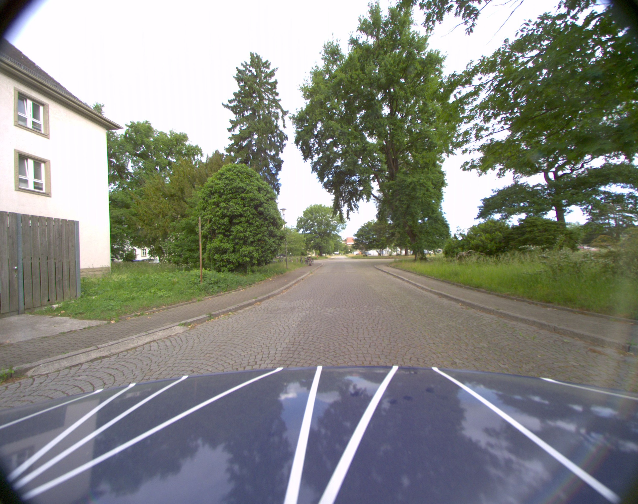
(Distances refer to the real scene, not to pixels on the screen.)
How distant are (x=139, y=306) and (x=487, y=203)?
27.8 metres

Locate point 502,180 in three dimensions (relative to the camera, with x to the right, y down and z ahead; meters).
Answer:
(3.77, -1.52, 4.62)

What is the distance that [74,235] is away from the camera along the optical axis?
6777 mm

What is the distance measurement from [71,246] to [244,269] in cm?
755

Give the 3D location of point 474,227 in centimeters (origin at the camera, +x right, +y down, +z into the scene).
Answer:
(1290, -224, 1870)

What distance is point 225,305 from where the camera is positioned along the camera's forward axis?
7465 mm

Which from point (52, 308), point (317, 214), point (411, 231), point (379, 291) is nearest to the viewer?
point (52, 308)

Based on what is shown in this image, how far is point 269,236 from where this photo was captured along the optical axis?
13397 millimetres

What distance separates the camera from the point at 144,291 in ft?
24.5

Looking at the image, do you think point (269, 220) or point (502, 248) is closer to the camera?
point (269, 220)

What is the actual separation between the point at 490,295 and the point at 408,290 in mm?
3119

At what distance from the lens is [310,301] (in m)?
7.93

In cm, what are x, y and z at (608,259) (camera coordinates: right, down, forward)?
(1039, 16, 809)

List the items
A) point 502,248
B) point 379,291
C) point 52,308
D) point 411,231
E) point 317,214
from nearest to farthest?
point 52,308 → point 379,291 → point 502,248 → point 411,231 → point 317,214

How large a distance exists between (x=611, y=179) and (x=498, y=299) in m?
17.0

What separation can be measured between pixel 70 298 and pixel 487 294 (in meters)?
13.2

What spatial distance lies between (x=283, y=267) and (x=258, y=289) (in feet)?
30.9

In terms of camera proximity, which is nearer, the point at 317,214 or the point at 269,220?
the point at 269,220

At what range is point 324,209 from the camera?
7004cm

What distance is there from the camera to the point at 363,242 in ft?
220

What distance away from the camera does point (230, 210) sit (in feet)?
39.3

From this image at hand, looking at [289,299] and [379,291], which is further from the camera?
[379,291]

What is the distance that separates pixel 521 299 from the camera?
21.5ft
